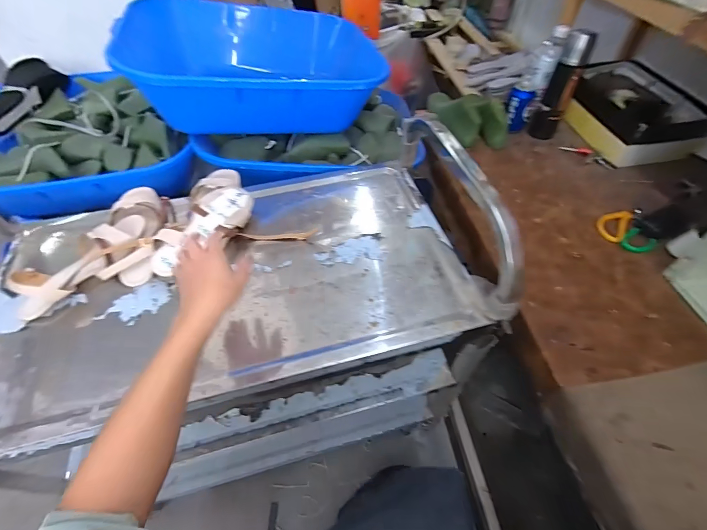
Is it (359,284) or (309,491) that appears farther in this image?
(309,491)

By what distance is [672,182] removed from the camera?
83.5 cm

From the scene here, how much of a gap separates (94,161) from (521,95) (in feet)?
3.60

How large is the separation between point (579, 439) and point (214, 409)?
65.8 centimetres

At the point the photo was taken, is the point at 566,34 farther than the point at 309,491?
No

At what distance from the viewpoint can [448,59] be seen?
128.5 centimetres

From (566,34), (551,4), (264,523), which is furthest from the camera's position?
(551,4)

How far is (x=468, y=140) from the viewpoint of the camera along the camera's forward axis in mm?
891

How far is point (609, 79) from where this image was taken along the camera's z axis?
3.337 feet

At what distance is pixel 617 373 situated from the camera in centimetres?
50.1

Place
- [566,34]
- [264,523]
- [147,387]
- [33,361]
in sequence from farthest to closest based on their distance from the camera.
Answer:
[264,523] → [566,34] → [33,361] → [147,387]

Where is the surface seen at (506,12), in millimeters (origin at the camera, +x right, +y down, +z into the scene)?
(660, -1092, 1479)

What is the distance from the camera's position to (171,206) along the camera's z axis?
2.376ft

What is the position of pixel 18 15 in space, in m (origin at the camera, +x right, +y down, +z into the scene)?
(-0.989, -0.735, 1.009)

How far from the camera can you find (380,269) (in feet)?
2.00

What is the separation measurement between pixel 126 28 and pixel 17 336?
0.74m

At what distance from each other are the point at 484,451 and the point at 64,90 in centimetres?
166.2

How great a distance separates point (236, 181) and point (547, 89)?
807mm

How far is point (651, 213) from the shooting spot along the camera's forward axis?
716mm

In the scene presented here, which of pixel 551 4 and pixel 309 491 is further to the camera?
pixel 551 4

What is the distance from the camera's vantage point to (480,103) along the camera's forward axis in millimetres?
893

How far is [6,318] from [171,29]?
0.82 m

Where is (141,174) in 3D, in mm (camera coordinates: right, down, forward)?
(-524, -224, 843)
